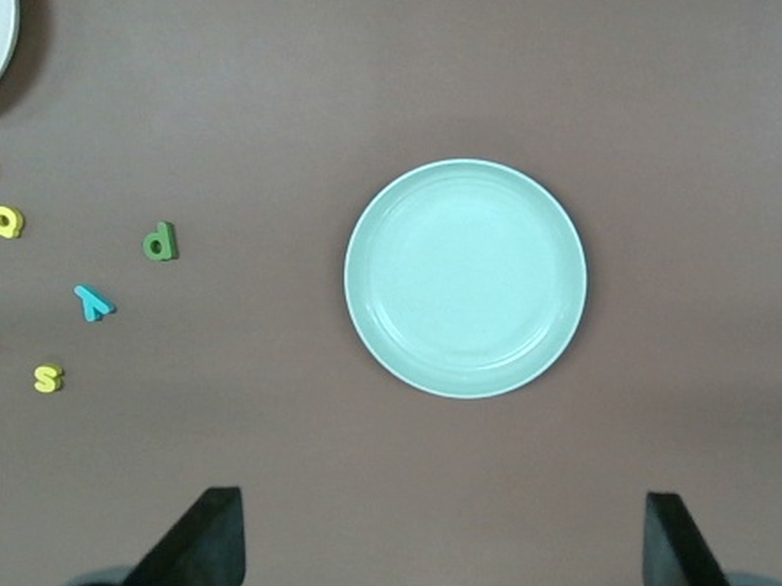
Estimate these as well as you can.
<question>In the image, to point at the blue plate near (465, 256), up or down for the end effector?</question>
<answer>up</answer>
<question>Along the gripper's forward direction, how far do the fingertips have left to the blue plate? I need it in cm. Just the number.</question>
<answer>41.4</answer>
